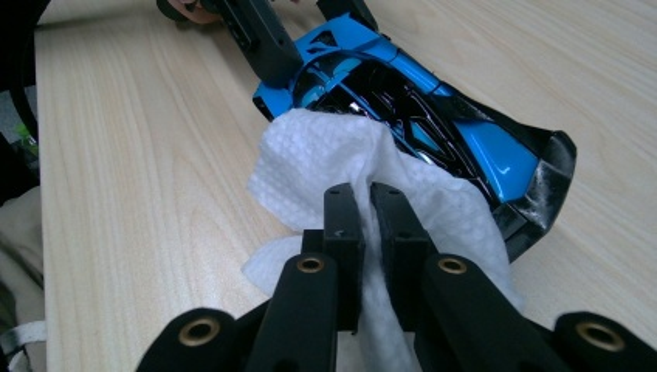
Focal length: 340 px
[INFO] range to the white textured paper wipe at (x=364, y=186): 9.7 centimeters
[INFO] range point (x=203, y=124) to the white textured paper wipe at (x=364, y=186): 12.7 centimeters
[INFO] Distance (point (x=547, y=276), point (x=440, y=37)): 15.6 centimeters
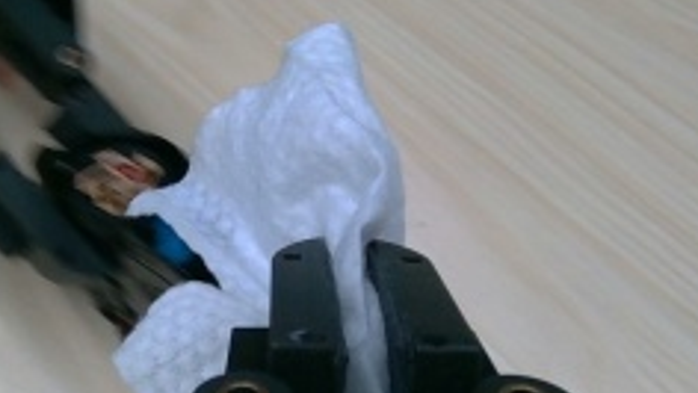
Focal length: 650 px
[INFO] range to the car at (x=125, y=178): 14.2 centimeters
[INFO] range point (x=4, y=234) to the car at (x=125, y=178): 3.4 centimeters
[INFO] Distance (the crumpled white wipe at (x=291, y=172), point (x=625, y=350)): 13.9 centimeters
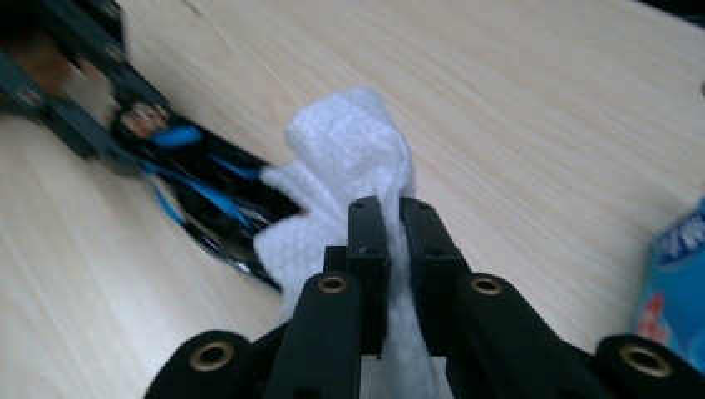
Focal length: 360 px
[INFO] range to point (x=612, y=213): 21.0 centimeters
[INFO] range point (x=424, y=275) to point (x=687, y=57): 37.4 centimeters
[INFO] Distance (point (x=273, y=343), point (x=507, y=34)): 33.3 centimeters
